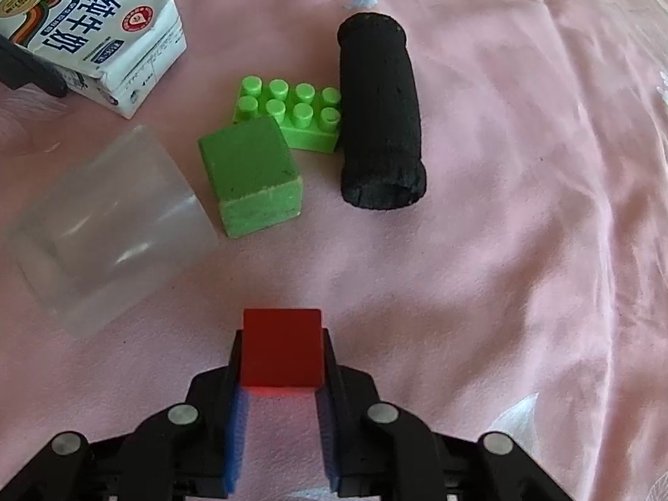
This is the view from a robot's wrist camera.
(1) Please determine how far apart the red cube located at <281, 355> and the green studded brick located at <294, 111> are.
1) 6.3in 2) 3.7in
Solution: 2
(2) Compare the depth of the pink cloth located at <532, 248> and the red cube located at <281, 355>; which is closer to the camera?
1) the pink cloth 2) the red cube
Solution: 2
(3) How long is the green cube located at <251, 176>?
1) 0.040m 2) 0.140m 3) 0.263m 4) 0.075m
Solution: 1
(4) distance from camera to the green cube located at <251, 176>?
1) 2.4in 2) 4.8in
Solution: 2
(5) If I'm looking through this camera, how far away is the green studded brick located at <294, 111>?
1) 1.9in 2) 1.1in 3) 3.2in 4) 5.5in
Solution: 4
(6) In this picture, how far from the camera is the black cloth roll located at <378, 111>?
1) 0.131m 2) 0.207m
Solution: 1
